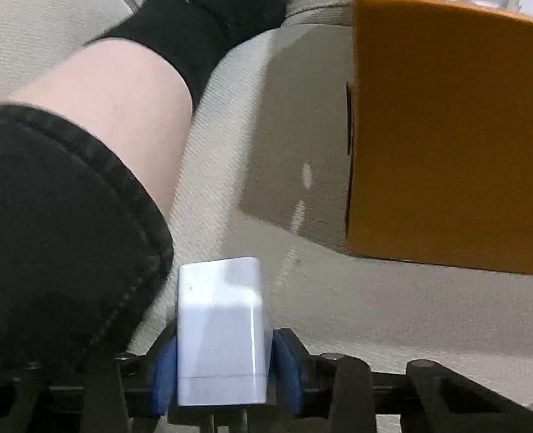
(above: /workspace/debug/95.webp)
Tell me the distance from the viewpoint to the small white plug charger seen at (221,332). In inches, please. About 5.1 inches.
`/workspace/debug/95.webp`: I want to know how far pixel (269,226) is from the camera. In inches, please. Depth: 7.7 inches.
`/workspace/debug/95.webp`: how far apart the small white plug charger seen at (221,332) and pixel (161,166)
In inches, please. About 3.6 inches.
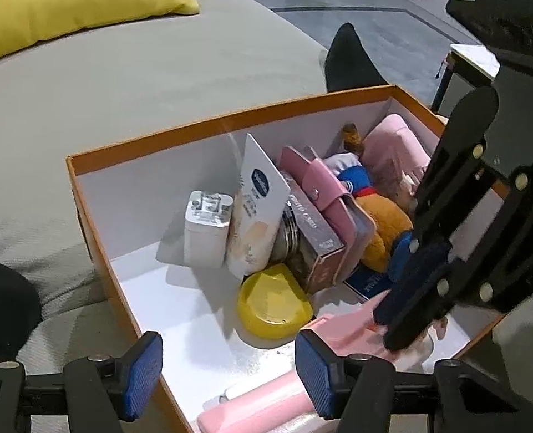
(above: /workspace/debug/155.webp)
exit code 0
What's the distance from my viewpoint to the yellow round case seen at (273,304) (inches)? Close to 11.4 inches.
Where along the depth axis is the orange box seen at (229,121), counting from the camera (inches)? Estimated at 11.1 inches.
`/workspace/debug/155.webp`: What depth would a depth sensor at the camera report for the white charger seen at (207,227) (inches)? I'd say 11.5 inches.
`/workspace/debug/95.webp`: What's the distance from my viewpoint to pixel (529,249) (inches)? The camera is 5.7 inches from pixel (529,249).
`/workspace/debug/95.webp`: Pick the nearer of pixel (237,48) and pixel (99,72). Pixel (99,72) is the nearer one.
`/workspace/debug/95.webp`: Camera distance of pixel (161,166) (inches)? Around 7.4 inches.
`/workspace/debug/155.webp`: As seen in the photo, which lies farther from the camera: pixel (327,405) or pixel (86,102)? Pixel (86,102) is the farther one.
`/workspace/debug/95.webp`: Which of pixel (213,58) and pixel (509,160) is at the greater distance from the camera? Pixel (213,58) sits farther back.
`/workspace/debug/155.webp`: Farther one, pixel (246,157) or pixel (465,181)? Pixel (246,157) is farther.
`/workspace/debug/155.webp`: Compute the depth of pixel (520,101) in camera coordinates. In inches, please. Maybe 6.4 inches.
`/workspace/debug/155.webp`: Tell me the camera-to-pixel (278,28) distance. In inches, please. Somewhere near 27.5 inches.
